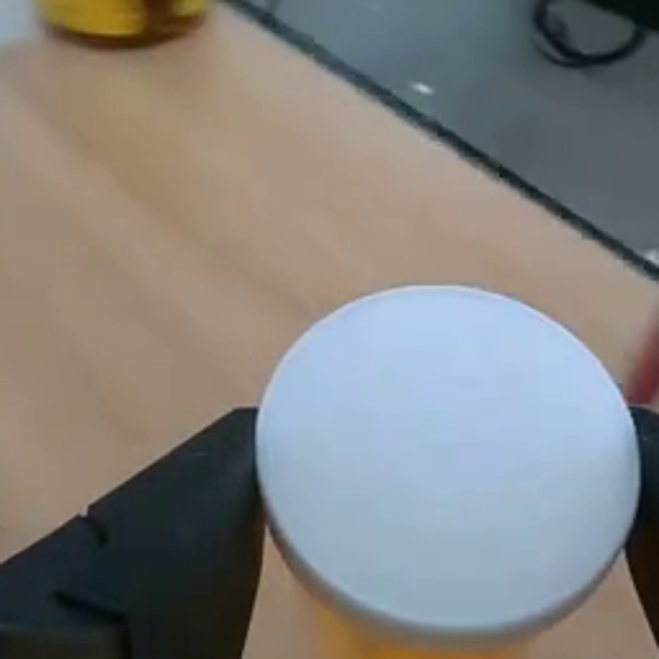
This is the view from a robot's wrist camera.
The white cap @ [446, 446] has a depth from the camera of 9.4 cm.
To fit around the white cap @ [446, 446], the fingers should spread 4.3 cm.
